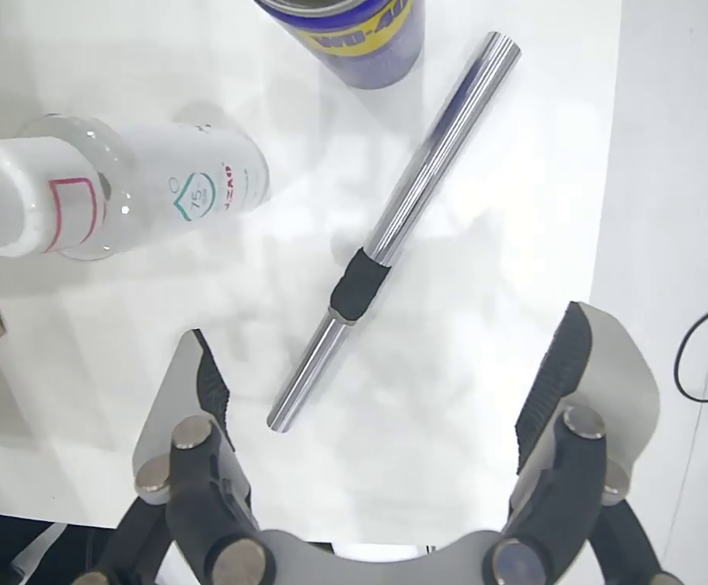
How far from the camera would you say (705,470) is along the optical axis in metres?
0.81

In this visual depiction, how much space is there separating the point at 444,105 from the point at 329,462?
22.3 cm

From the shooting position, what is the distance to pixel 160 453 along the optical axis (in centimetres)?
8.7

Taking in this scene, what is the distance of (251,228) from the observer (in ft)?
0.66

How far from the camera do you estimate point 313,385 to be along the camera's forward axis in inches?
8.90

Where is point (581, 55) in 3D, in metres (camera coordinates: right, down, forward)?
(0.095, -0.100, 0.144)

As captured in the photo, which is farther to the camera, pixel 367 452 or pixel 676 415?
pixel 676 415

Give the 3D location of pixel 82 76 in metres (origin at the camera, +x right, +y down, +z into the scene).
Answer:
(-0.132, -0.104, 0.187)

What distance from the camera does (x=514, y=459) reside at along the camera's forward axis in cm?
22.5

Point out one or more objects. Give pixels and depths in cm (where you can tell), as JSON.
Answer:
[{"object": "clear plastic spray bottle", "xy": [145, 186]}, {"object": "polished metal rod", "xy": [439, 141], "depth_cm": 15.9}]

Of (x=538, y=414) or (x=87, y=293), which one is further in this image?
(x=87, y=293)

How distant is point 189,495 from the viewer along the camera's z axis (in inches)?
2.91

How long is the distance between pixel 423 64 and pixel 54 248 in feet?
0.48

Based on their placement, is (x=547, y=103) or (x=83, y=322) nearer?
(x=547, y=103)

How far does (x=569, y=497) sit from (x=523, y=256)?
0.447 ft

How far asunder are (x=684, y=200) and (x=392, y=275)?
2.581 feet

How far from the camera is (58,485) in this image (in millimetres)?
312

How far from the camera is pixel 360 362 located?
220 millimetres
